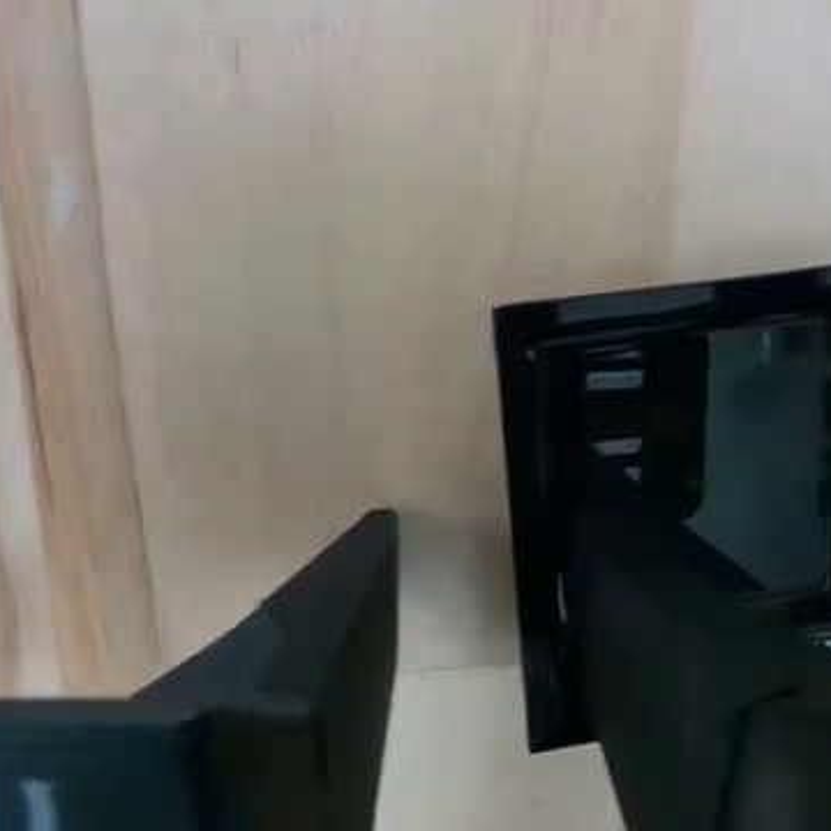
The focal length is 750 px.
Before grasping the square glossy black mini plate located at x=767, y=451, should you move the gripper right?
yes
